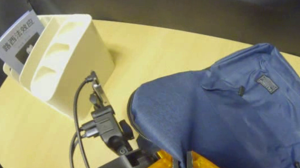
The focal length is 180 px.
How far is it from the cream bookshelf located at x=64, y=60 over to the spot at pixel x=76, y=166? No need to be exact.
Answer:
~0.28 m
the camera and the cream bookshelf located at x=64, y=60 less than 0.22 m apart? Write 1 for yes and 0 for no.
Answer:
0
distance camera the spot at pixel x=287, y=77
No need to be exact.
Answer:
~0.30 m
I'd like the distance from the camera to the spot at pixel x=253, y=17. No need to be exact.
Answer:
~0.35 m
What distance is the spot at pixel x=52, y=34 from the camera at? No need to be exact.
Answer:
~0.45 m
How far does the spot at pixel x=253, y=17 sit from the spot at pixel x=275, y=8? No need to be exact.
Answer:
~0.06 m
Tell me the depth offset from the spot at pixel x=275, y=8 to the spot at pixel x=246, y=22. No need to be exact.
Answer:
~0.08 m
